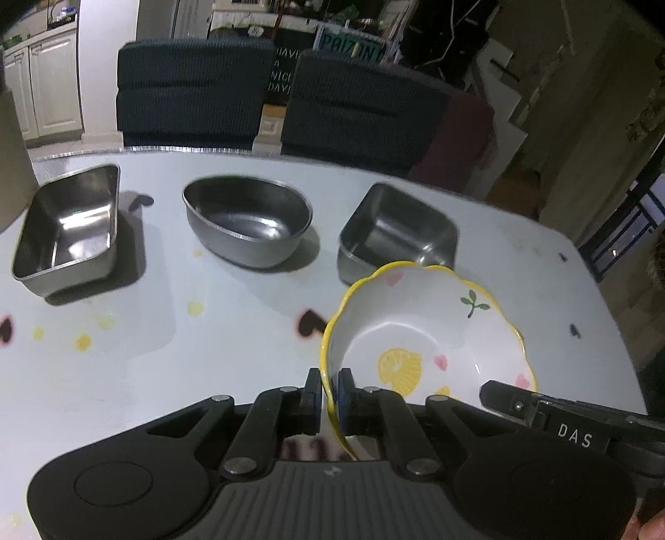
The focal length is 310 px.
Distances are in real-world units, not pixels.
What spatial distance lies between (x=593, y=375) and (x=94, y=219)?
0.663 meters

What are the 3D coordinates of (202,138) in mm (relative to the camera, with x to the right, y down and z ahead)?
(-322, -409, 651)

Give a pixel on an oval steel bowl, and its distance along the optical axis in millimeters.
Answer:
(249, 227), 293 millimeters

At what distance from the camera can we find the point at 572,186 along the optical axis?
191.5 cm

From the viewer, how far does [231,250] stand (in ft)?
0.798

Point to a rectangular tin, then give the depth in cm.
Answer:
(69, 233), 23.0 cm

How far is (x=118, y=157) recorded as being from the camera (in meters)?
0.310

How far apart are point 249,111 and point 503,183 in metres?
2.207

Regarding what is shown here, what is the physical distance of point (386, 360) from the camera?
7.53 inches

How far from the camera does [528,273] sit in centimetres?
39.6

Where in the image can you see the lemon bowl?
(420, 332)

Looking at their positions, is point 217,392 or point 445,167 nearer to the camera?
point 217,392

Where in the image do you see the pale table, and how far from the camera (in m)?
(208, 353), 0.215 m

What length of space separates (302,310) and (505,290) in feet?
0.874

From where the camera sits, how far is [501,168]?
1968 millimetres

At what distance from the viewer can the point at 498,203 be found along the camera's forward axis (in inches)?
88.11

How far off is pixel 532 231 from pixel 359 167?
481 mm

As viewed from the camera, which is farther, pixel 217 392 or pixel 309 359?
pixel 309 359

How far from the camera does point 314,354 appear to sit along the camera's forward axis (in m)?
0.239

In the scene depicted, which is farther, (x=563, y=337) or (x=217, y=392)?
(x=563, y=337)

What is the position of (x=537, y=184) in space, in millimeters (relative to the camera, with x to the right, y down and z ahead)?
(1921, -1101, 2285)
